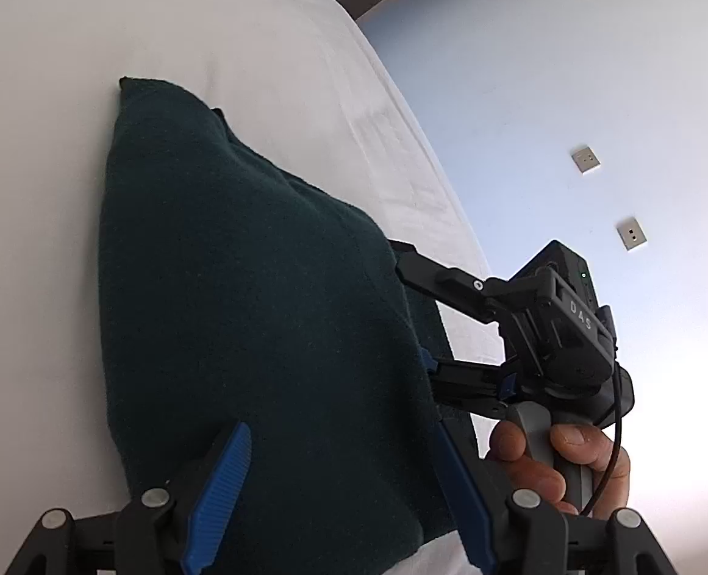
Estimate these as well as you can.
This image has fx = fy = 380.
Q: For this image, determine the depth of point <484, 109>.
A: 142.9 centimetres
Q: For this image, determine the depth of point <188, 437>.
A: 10.8 centimetres
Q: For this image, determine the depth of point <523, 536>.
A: 6.0 centimetres
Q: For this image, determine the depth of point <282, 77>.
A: 39.5 centimetres
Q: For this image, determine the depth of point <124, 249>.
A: 12.9 centimetres
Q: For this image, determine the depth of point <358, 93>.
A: 56.2 centimetres
